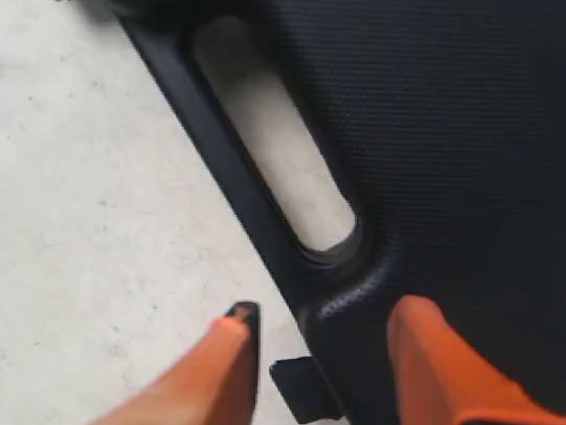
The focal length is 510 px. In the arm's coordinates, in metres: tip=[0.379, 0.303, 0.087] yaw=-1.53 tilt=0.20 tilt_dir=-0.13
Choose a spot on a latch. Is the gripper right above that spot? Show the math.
Latch: pixel (307, 389)
Going straight down, the gripper lands at: (323, 264)
Gap right in the image ≈ -0.005 m
Gap up in the image ≈ -0.054 m
Image right, in the arm's axes = (cos(yaw), sin(yaw)) = (cos(-1.53), sin(-1.53)) = (0.041, -0.999)
Image up, in the arm's axes = (-sin(yaw), cos(yaw)) = (0.999, 0.041)
Move = gap right × image right + gap up × image up = -0.005 × (0.041, -0.999) + (-0.054) × (0.999, 0.041) = (-0.054, 0.003) m
New position = tip + move = (0.379, 0.303) + (-0.054, 0.003) = (0.325, 0.306) m
Distance to move = √((-0.054)² + 0.003²) = 0.054 m
Lined up (within 0.02 m)? 0.054 ≥ 0.02, so no
